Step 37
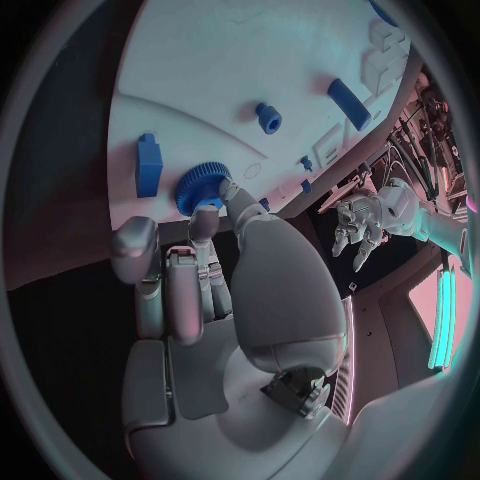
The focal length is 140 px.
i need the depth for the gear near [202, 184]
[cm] About 11.2 centimetres.
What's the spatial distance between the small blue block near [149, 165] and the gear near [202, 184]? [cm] About 6.0 centimetres.
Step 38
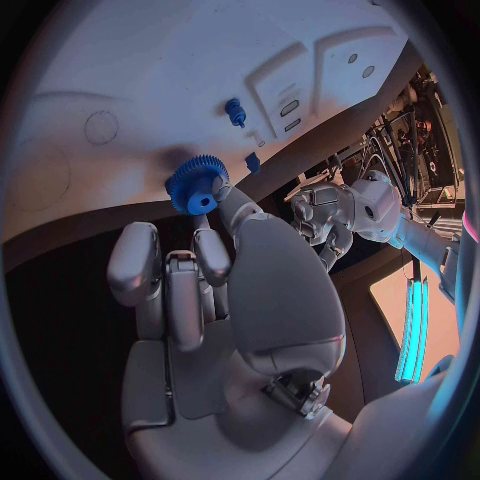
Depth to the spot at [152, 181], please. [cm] About 12.7 centimetres.
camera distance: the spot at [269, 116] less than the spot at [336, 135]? Yes.
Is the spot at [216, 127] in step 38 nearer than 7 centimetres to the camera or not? No.
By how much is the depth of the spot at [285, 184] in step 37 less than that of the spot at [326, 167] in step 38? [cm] 102.8 centimetres.
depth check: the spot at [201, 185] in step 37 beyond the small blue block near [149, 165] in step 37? Yes.
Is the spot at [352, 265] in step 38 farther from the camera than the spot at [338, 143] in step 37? Yes.
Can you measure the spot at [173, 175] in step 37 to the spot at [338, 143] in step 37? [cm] About 25.1 centimetres.
